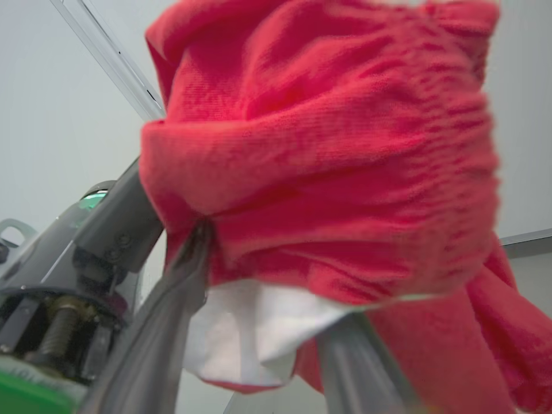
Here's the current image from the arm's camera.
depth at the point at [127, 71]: 73.4 centimeters
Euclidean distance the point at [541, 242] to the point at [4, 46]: 125.0 centimeters
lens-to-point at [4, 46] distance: 54.9 centimeters
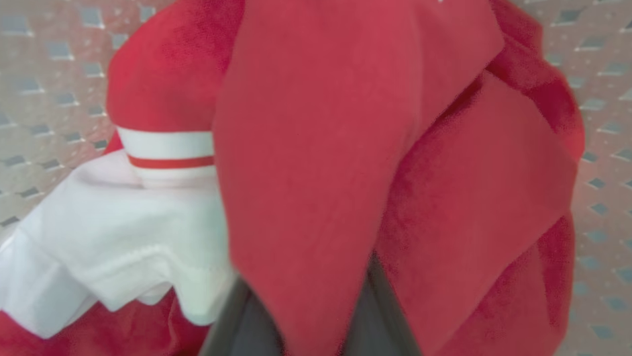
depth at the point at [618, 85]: 11.5 centimeters
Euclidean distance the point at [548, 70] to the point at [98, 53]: 15.5 centimeters
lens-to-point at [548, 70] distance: 12.4 centimeters
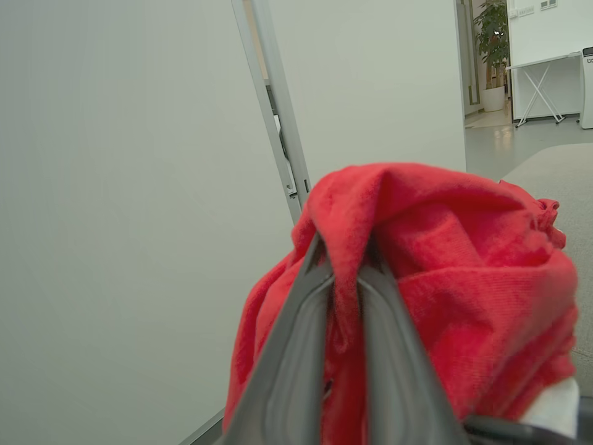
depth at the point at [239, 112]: 66.6 centimeters
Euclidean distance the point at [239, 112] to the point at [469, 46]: 479.9 centimeters
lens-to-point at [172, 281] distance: 62.2 centimeters
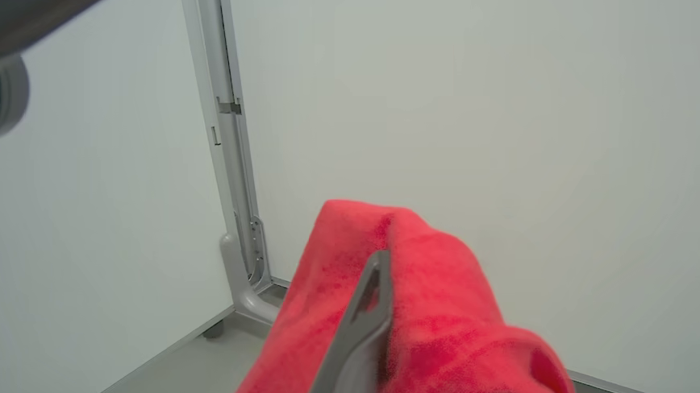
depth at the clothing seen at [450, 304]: 8.5 centimeters
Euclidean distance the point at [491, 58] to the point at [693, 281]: 43.8 centimeters
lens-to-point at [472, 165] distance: 64.3 centimeters
